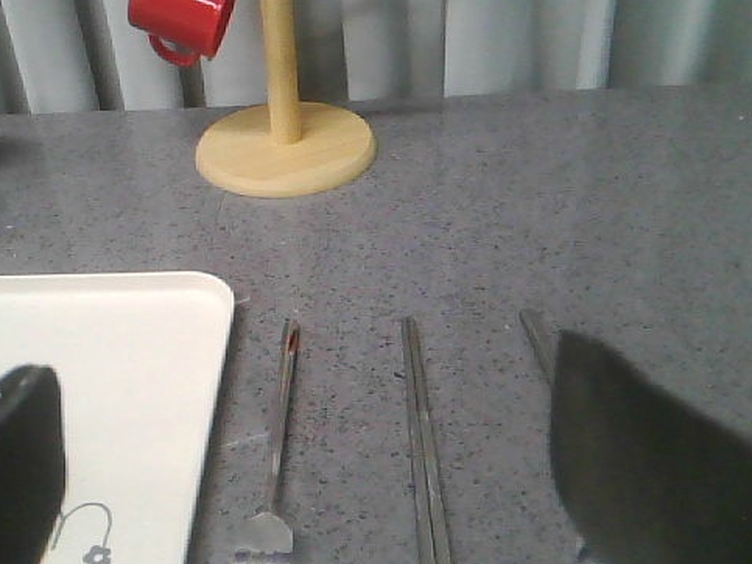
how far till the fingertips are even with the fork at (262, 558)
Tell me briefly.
About 157 mm.
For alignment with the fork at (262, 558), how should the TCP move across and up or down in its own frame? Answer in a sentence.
It needs 19 mm left and 185 mm down.
